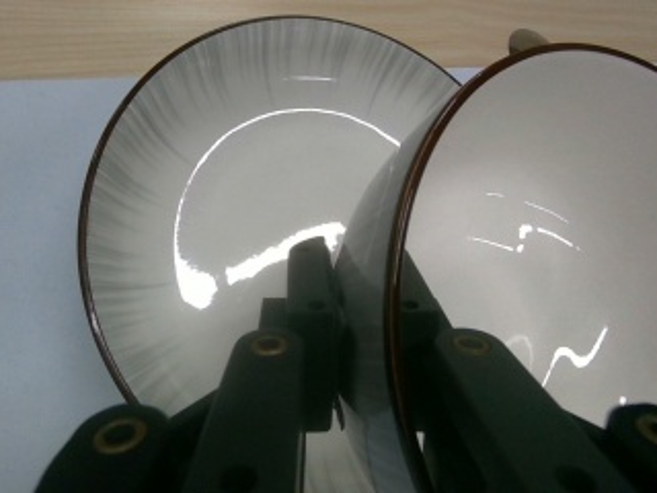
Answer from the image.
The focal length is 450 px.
Input: How far from the camera would you say the spot at x=577, y=348 is? Use inches. Round it.
Output: 5
Input: How far from the camera would you say the spot at x=255, y=136 is? Use inches. Round it.
Output: 7
Input: How far from the camera would you say the spot at x=444, y=272 is? Use inches. Round it.
Output: 5
Input: How far from the camera would you say the spot at x=233, y=46 is? Use inches. Round it.
Output: 6
Input: How far from the camera would you say the spot at x=282, y=206 is? Use inches. Round it.
Output: 7
Input: How far from the camera would you say the spot at x=300, y=40 is? Use inches. Round it.
Output: 7
Input: Distance of the spot at x=341, y=50 from the lens? Use inches. Round it.
Output: 7
